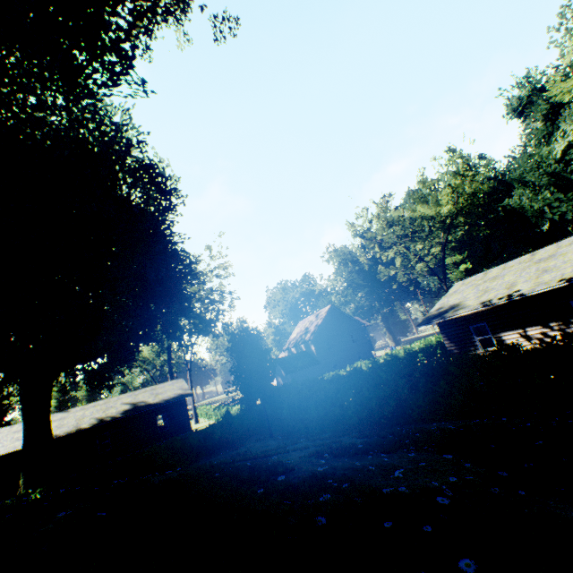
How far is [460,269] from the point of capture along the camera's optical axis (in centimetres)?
5569

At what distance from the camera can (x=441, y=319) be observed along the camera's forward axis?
17.8 m

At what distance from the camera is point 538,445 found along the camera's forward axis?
338 cm

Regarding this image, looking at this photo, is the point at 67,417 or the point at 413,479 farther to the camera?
the point at 67,417

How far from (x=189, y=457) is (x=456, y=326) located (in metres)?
20.8

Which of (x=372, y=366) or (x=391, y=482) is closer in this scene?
(x=391, y=482)

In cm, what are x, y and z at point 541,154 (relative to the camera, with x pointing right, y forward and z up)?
(3762, 4231, 1950)

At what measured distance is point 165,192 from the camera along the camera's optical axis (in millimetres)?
20109

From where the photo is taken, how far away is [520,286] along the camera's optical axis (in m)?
14.9

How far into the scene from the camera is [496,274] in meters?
19.1

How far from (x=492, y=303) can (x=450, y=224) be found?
22.5 meters

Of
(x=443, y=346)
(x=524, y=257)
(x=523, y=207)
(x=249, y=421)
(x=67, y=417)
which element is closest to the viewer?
(x=524, y=257)

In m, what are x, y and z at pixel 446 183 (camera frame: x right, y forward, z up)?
(33.05, 59.25, 21.39)

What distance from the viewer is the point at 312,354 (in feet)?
141

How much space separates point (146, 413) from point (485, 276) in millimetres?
31938

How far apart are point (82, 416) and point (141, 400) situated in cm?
514

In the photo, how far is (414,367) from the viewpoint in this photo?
38.5 ft

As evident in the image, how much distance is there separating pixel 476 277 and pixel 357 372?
13.0m

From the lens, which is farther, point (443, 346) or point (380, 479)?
point (443, 346)

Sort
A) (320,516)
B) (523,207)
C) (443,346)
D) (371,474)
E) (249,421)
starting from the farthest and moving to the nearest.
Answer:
(523,207) > (443,346) > (249,421) > (371,474) > (320,516)

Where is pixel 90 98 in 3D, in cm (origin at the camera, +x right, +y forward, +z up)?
(-724, 1060, 694)

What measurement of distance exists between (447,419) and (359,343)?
3867 cm

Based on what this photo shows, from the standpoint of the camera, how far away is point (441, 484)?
100 inches
